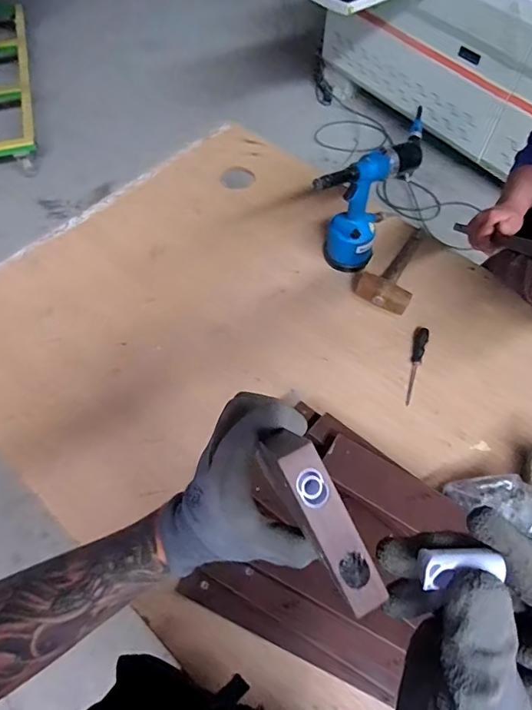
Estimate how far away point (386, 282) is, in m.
1.058
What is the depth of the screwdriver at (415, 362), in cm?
97.3
